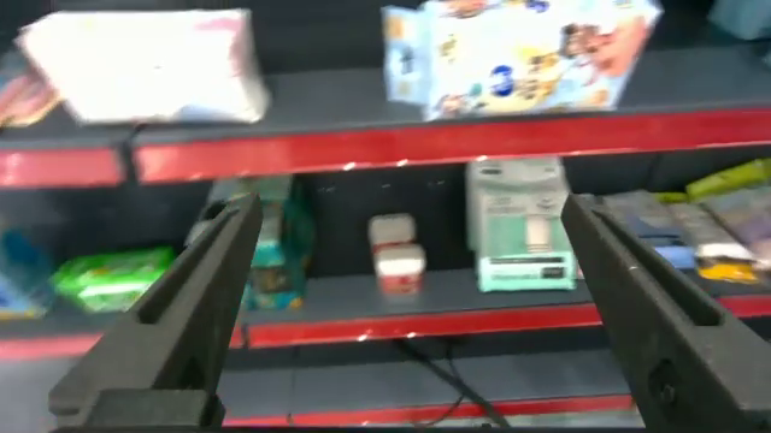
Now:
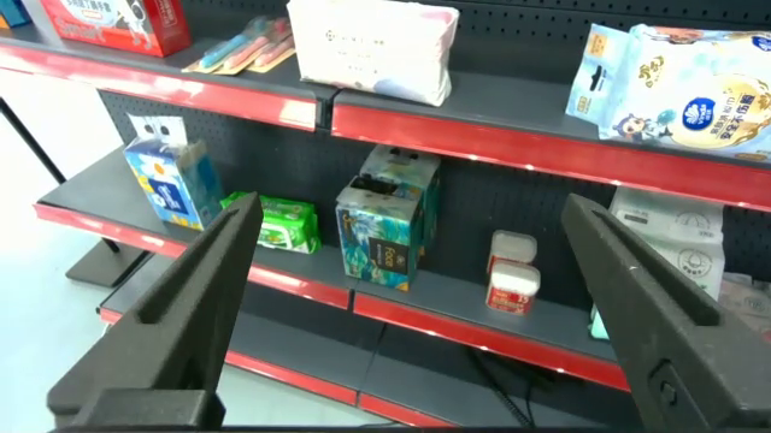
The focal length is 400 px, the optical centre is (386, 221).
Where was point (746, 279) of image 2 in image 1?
[586, 198]
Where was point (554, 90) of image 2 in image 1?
[375, 76]
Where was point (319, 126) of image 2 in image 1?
[127, 176]
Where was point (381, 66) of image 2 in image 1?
[174, 93]
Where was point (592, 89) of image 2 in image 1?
[404, 73]
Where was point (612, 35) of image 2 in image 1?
[404, 16]
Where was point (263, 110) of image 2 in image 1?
[47, 173]
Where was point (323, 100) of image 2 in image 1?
[117, 146]
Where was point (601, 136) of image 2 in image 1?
[426, 118]
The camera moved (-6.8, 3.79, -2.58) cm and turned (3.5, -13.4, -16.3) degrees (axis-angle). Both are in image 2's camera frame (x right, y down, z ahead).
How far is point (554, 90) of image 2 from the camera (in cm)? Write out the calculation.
Match in image 1: (375, 76)
Lens distortion: small
With the camera's turn undone = (375, 76) rotated by (-3.5, 13.4, 16.3) degrees = (507, 115)
Parallax in x = 507 − 554 = -47 px
Pixels from centre = 507 − 386 = 121 px
Depth = (focal length × move right − pixels from centre × move ahead) ÷ parallax = (400 × (-6.8) − 121 × (-2.58)) ÷ (-47) = (-2720 − (-312.18)) ÷ (-47) = -2407.82 ÷ (-47) = 51.2 cm
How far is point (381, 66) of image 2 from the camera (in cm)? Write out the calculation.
Match in image 1: (174, 93)
Lens distortion: small
With the camera's turn undone = (174, 93) rotated by (-3.5, 13.4, 16.3) degrees = (320, 92)
Parallax in x = 320 − 381 = -61 px
Pixels from centre = 320 − 386 = -66 px
Depth = (focal length × move right − pixels from centre × move ahead) ÷ parallax = (400 × (-6.8) − (-66) × (-2.58)) ÷ (-61) = (-2720 − 170.28) ÷ (-61) = -2890.28 ÷ (-61) = 47.4 cm
